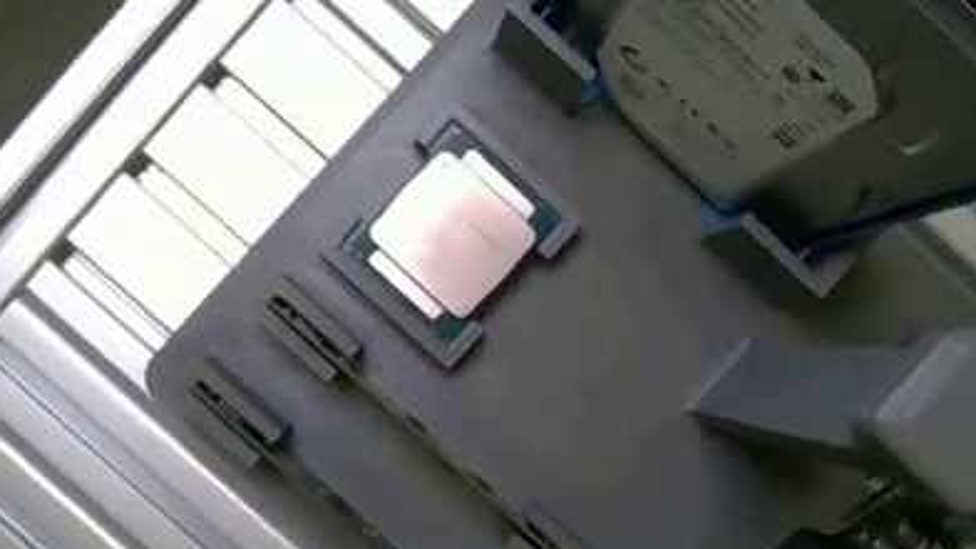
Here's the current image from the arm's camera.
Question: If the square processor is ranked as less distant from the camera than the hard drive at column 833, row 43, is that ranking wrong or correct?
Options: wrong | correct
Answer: wrong

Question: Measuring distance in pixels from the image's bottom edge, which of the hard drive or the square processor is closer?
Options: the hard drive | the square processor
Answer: the square processor

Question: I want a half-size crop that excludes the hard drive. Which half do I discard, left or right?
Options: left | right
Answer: right

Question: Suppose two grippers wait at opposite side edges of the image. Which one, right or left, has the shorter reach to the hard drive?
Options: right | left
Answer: right

